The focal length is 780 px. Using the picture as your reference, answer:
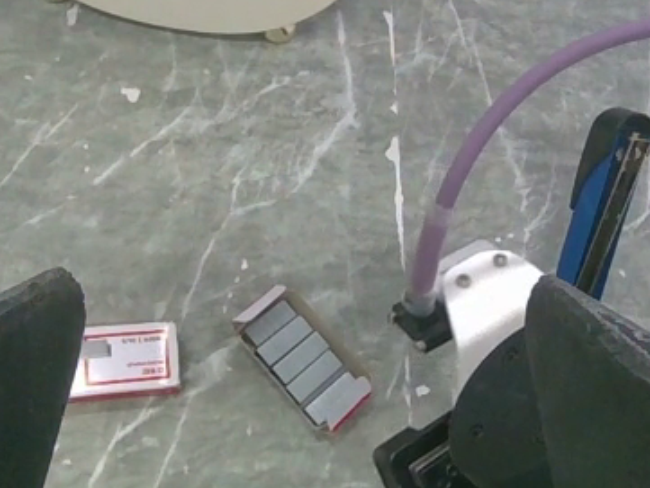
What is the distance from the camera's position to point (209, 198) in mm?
481

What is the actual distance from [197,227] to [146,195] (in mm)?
36

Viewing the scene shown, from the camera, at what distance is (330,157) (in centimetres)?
51.7

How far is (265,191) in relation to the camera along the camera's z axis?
0.49 m

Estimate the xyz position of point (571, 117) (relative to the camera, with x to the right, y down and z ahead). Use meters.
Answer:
(0.189, -0.097, 0.588)

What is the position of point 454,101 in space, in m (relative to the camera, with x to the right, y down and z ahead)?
(0.095, -0.105, 0.564)

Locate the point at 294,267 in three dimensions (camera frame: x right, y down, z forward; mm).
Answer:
(-18, 14, 477)

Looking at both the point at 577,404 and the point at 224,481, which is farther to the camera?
the point at 224,481

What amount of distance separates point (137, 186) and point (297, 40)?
165 mm

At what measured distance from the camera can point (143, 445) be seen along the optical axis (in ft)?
1.35

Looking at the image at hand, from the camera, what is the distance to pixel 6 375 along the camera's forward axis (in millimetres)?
116

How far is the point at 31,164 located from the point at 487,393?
1.083 feet

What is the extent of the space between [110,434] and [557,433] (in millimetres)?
325

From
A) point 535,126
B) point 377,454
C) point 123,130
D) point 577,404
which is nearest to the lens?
point 577,404

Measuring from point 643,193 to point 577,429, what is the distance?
501mm

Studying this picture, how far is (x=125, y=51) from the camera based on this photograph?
0.51 m

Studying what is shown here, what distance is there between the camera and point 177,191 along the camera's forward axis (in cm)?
47.8

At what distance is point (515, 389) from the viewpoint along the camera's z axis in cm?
22.6

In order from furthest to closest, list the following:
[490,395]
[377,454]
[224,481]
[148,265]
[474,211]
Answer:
[474,211] > [148,265] > [224,481] > [377,454] > [490,395]

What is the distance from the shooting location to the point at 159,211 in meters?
0.47

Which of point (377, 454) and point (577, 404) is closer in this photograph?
point (577, 404)

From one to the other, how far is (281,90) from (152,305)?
0.580 ft

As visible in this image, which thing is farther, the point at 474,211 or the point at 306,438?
the point at 474,211
